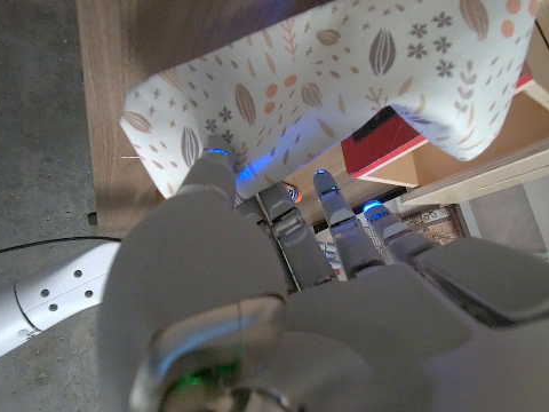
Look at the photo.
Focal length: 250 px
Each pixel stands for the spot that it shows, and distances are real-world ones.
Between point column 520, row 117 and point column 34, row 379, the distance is 36 inches.
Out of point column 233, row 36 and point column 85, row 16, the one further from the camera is point column 233, row 36.
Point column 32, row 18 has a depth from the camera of 29 inches.
